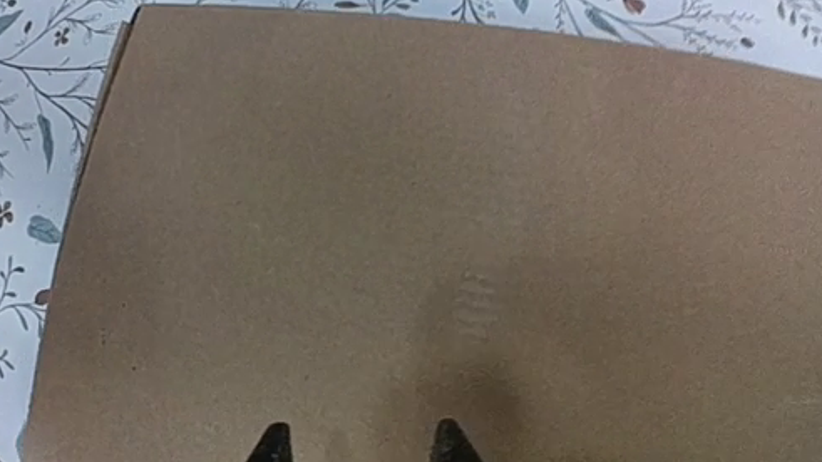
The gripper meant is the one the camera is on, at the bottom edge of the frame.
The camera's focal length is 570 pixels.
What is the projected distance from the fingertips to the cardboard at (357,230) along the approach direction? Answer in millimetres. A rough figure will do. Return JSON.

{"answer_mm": 73}

